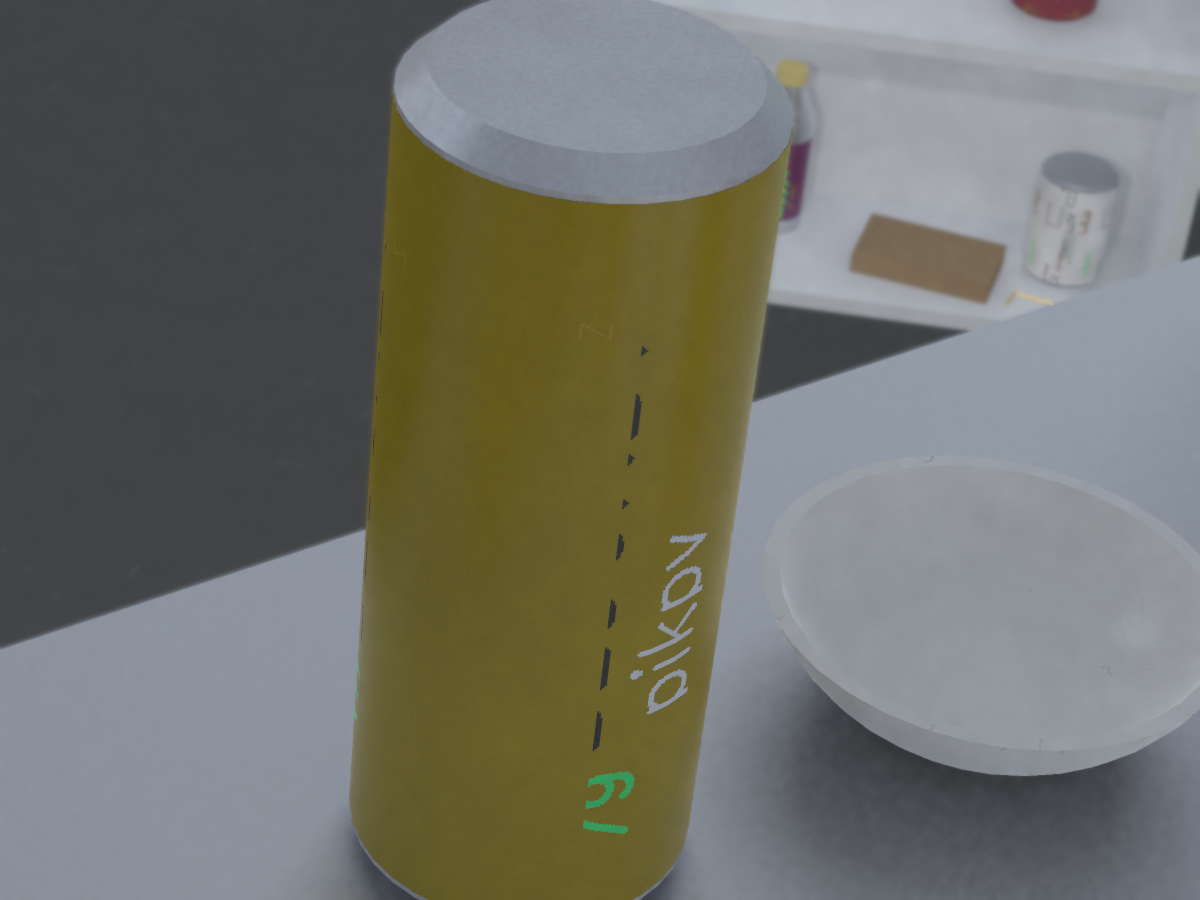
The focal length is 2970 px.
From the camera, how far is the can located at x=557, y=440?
39.2 centimetres.
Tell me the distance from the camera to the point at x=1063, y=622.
51.6 centimetres.
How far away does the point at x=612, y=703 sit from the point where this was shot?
42.0 centimetres.
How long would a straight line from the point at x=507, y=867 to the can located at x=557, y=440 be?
7.7 centimetres.
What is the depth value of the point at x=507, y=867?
43.6 centimetres.
